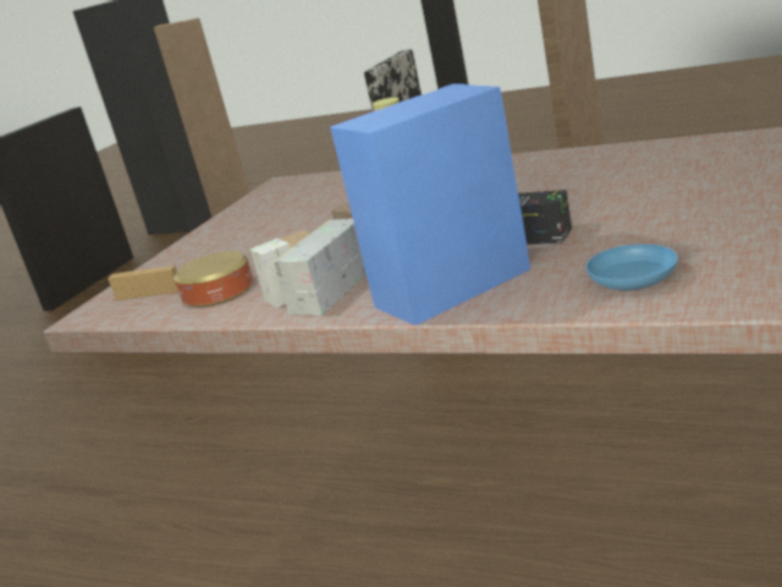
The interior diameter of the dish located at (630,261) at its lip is 78 mm.
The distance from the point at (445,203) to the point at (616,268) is 174 mm.
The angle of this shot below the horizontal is 22°.
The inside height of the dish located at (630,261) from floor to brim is 13 mm.
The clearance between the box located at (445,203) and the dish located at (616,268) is 68 mm.
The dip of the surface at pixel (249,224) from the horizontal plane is 0°.
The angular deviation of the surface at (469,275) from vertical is 0°.
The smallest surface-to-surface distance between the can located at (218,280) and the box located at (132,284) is 16 mm.
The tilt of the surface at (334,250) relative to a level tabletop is 89°.
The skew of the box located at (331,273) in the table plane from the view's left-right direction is 63°.
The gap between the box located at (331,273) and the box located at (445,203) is 52 mm.
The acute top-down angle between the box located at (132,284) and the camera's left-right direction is 10°.
